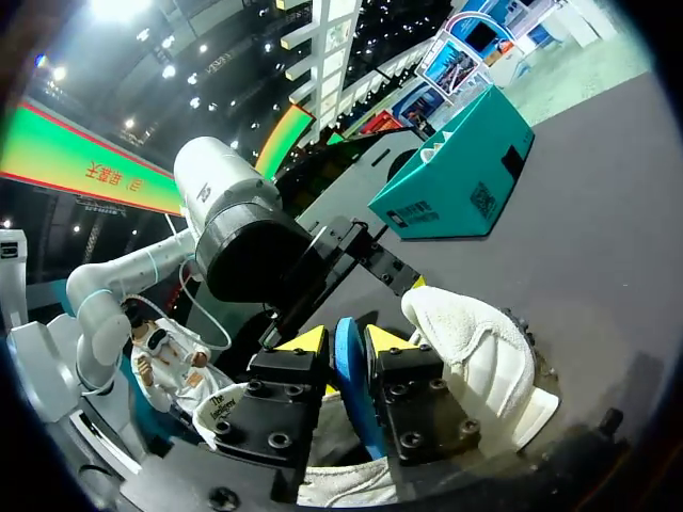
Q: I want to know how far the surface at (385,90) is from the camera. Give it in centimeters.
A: 651.1 centimeters
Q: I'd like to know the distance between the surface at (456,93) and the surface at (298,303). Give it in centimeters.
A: 688.0 centimeters
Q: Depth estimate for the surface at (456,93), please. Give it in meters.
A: 4.641 meters
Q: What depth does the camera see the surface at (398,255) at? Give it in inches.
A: 22.7 inches
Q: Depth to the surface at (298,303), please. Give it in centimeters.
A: 18.0 centimeters
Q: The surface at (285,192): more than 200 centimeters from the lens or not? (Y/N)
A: Y
